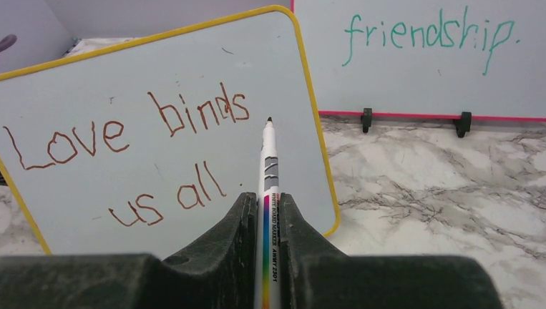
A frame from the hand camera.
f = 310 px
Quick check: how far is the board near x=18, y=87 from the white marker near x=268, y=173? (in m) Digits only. 0.310
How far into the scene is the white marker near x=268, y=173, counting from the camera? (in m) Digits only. 0.156
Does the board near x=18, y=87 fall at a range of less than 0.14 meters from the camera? no
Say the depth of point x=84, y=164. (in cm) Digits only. 34.0
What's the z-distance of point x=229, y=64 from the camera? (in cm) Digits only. 33.1
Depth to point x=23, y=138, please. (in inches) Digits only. 12.9
